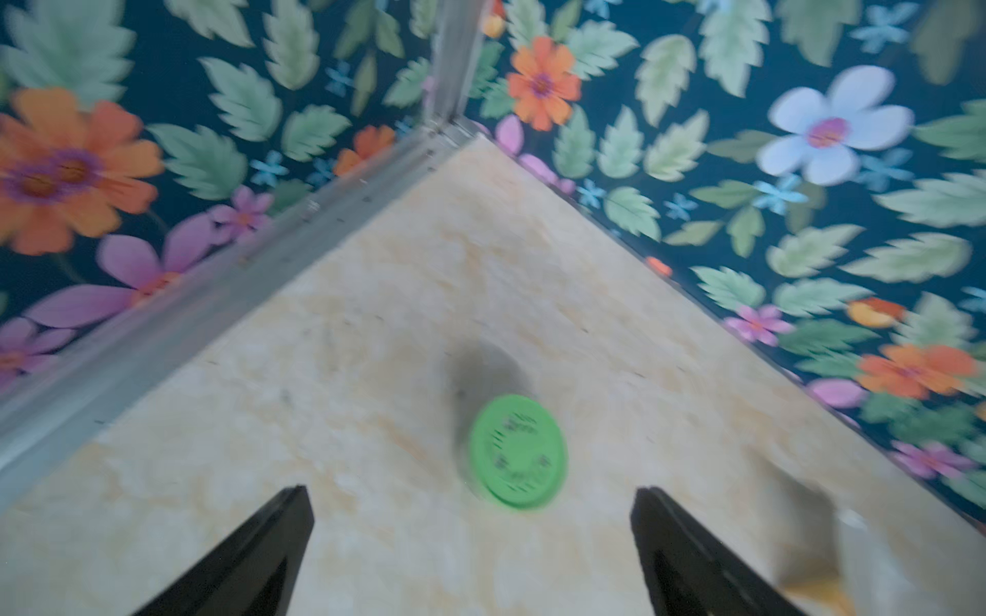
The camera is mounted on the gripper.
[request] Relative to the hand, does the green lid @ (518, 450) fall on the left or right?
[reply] Right.
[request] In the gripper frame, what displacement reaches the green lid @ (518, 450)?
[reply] Right: 26 mm, down: 94 mm and forward: 102 mm.
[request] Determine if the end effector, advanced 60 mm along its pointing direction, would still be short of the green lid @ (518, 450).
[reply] Yes.
